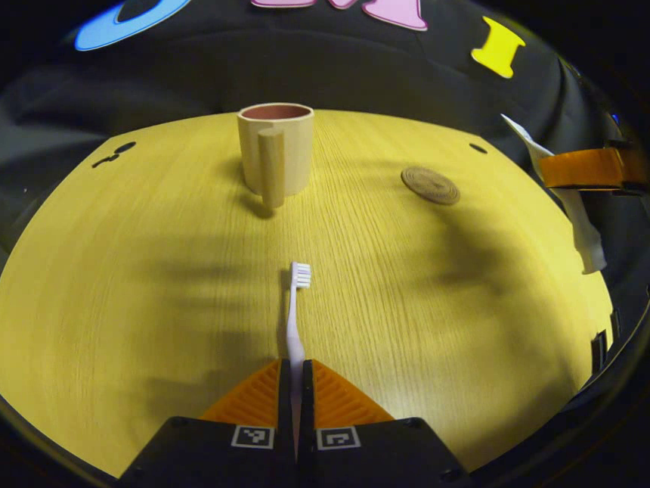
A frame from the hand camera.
How far does the camera sit from pixel [183, 296], in cm?
=> 16.0 cm.
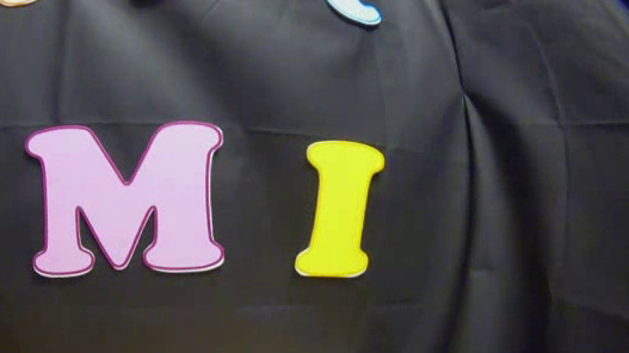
How far does the camera sit from pixel [172, 136], in cm?
=> 66.8 cm.
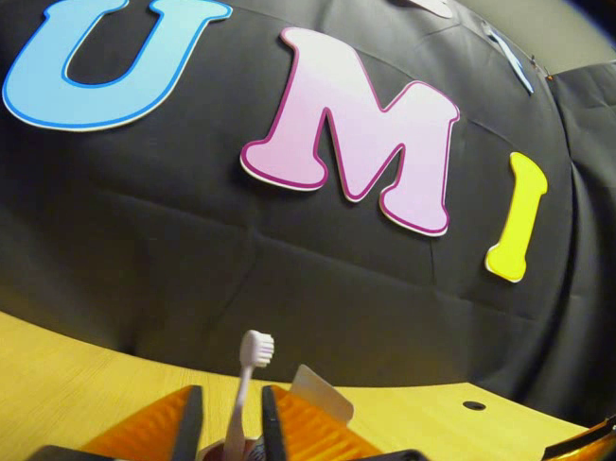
How far does the camera sit from pixel [262, 149], in cm?
=> 38.2 cm.
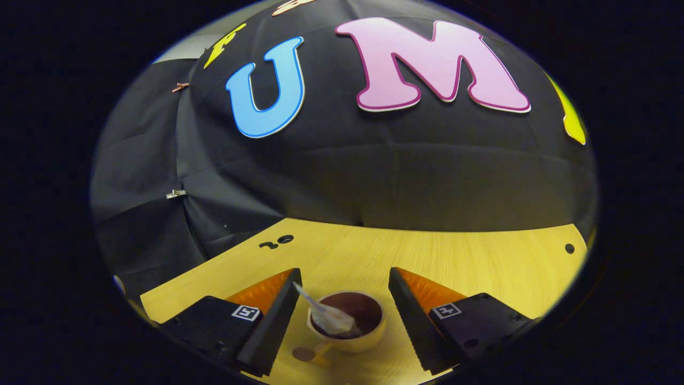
How far does the camera sit from pixel [433, 104], in cm?
=> 23.5 cm.
